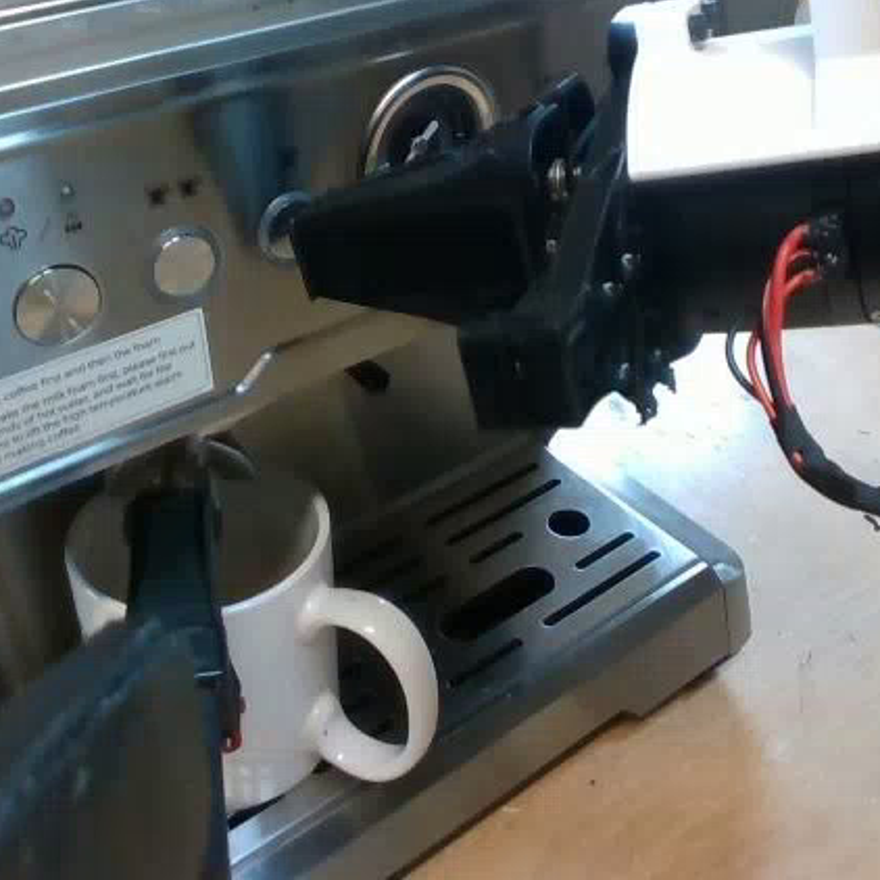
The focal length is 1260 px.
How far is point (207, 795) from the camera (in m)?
0.122
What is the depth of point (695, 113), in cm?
24.1
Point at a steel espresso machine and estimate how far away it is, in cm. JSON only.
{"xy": [113, 67], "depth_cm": 26.2}
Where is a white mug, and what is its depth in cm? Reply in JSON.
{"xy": [284, 607], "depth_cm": 38.3}
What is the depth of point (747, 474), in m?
0.676
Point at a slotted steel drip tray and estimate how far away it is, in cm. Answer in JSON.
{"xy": [561, 607], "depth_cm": 50.9}
